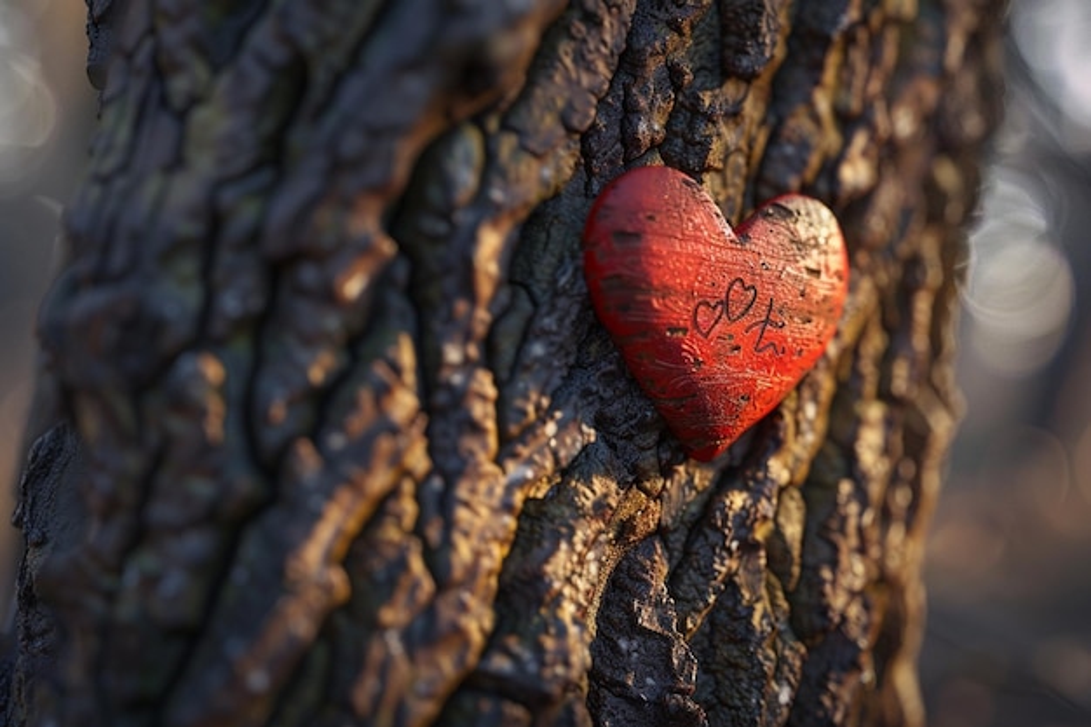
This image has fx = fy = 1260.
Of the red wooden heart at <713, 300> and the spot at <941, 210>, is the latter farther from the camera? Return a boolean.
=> True
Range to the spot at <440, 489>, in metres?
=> It's 0.241 m away.
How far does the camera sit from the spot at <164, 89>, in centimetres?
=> The spot at <164, 89> sits about 23.7 cm away.
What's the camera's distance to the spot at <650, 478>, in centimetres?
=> Somewhere near 28.0 cm.
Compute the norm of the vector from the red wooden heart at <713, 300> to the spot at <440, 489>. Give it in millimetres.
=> About 71 mm apart.
